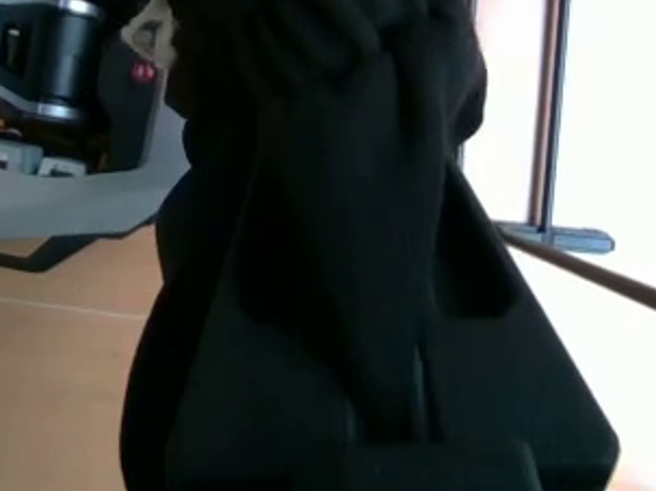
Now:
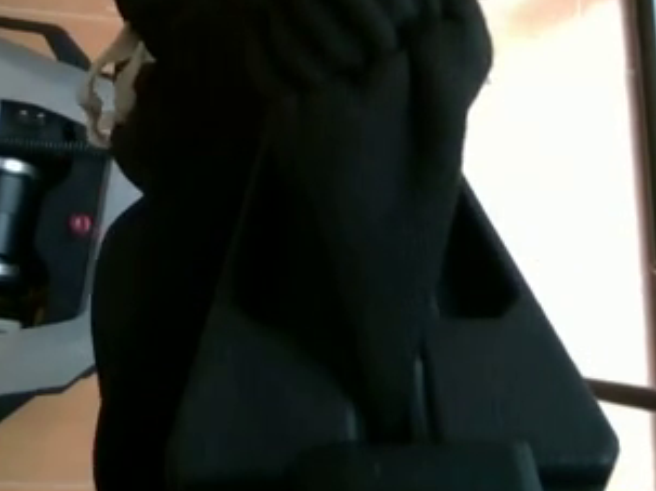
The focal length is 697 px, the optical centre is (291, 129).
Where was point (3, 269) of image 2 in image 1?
[67, 112]
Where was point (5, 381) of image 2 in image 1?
[69, 223]
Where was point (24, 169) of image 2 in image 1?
[89, 10]
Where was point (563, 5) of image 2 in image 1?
out of view
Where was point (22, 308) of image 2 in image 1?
[88, 151]
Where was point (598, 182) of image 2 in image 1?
out of view
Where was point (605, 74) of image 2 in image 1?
out of view
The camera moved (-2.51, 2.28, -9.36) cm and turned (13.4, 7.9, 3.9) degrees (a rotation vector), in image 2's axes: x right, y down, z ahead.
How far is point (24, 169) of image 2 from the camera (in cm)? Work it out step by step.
Same point in image 1: (89, 10)
Lens distortion: small
Without the rotation = (89, 10) rotated by (-13.4, -7.9, -3.9) degrees = (-20, 190)
Parallax in x = -20 - 24 = -44 px
Pixels from centre = -20 - 291 = -311 px
Depth = (focal length × move right - pixels from centre × move ahead) / parallax = (697 × (-2.51) - (-311) × (-9.36)) / (-44) = (-1749.47 - 2910.96) / (-44) = -4660.43 / (-44) = 105.9 cm
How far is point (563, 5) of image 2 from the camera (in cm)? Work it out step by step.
Same point in image 1: out of view, so can't triangulate
Depth by eye ≈ 151.8 cm
